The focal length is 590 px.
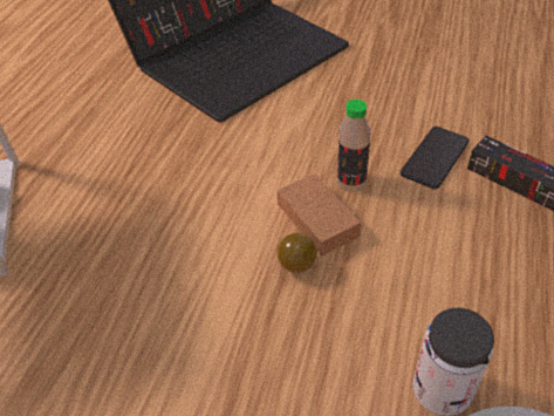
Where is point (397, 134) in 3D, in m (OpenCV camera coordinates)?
(0.215, -0.131, 1.034)

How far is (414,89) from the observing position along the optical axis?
112.2 centimetres

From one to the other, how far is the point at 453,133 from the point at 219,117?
1.363 ft

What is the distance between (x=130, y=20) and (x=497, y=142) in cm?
70.9

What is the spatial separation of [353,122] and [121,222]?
0.380m

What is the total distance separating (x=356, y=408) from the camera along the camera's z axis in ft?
2.262

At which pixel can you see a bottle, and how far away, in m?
(354, 148), 0.872 m

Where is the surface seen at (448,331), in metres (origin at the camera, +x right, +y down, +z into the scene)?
(0.182, 0.131, 0.606)

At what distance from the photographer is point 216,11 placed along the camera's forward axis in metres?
1.261

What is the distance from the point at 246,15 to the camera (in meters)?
1.304

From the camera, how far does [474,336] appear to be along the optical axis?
0.599 meters

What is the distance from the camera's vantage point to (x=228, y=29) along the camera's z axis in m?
1.266

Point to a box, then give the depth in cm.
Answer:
(319, 213), 86.6 cm

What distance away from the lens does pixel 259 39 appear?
1.236 meters

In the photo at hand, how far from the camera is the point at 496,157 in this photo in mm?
918
